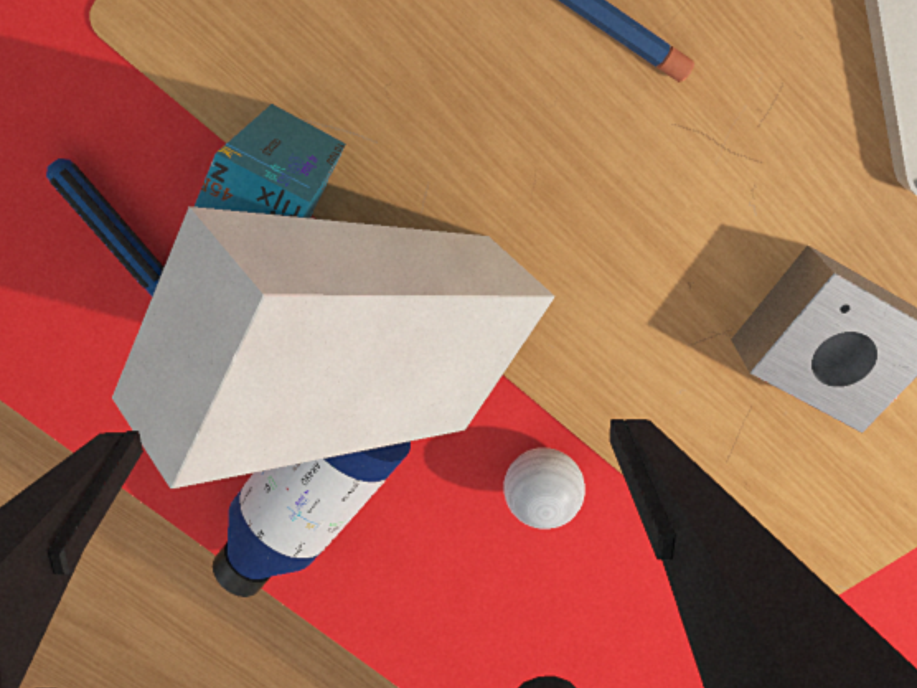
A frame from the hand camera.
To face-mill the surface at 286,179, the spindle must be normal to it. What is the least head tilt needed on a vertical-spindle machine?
approx. 89 deg
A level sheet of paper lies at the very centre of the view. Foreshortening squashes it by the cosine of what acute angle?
approx. 27 deg
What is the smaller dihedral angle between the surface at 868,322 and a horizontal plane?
approx. 0 deg
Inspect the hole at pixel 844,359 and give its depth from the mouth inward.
approx. 1.8 cm
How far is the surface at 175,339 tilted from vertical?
approx. 48 deg
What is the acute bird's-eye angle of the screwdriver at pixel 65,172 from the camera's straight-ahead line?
approx. 37 deg
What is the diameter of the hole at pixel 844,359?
approx. 2.7 cm
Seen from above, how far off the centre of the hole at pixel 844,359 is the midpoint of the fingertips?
approx. 19.5 cm
